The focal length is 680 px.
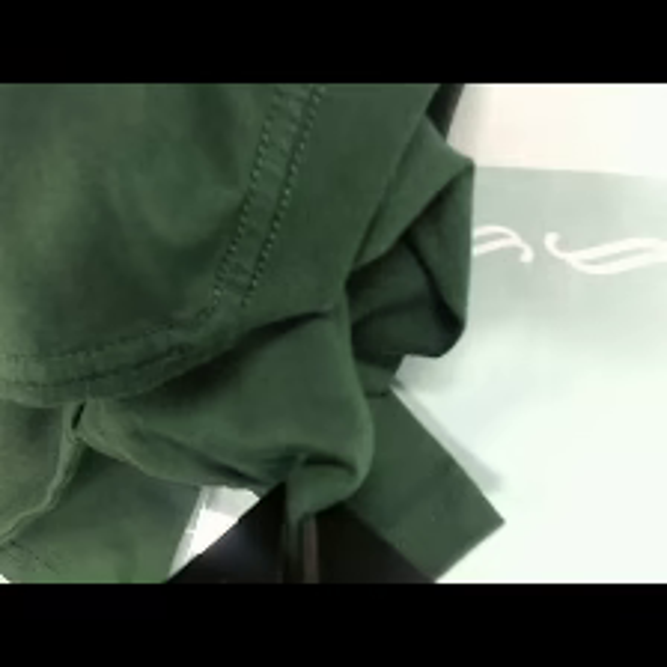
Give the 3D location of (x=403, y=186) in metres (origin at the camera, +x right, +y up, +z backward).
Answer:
(0.026, 0.042, -0.154)

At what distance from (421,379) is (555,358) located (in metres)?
0.036

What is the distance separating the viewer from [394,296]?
171 mm

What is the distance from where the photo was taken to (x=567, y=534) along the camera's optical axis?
0.181 metres

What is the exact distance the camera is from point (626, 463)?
16.9 cm

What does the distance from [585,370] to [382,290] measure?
5.4 centimetres

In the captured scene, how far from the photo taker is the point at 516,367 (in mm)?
177

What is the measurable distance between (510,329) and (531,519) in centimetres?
5.2

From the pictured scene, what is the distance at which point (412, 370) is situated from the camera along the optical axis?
0.629ft

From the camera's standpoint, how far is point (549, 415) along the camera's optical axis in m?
0.176

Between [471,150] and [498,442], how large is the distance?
0.076 m

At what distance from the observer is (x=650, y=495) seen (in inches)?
6.62

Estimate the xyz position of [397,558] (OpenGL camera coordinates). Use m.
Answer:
(0.023, -0.039, -0.144)

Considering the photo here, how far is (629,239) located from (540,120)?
3.5 cm

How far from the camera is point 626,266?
0.521 feet

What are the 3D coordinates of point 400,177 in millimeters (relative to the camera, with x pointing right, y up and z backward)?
(25, 44, -153)

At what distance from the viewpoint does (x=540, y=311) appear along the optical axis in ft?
0.561

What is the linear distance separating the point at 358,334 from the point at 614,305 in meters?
0.061
